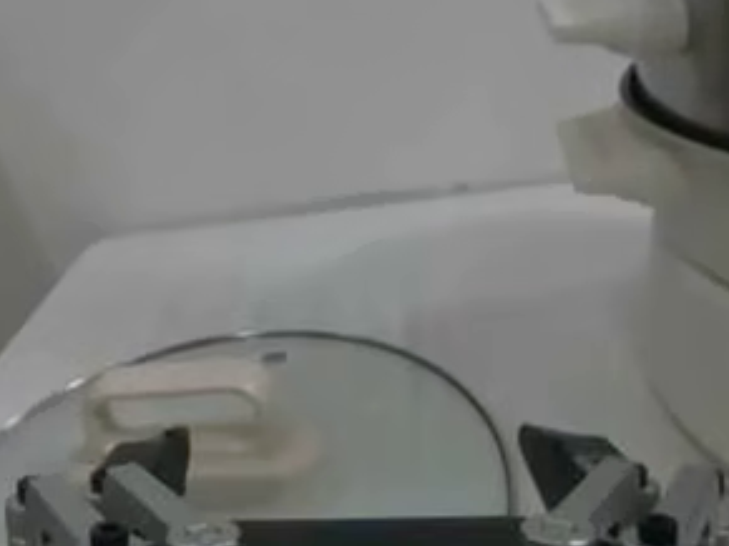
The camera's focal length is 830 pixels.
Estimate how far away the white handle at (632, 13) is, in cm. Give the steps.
True span: about 5.3 cm
Edges: (544, 13), (687, 13)
Span in the image = 687 - 544 = 143 px
Distance = focal length * true span / span in the image = 830 * 5.3 / 143 = 30.8 cm
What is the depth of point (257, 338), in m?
0.506
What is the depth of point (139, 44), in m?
0.662
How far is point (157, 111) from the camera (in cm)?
68.2
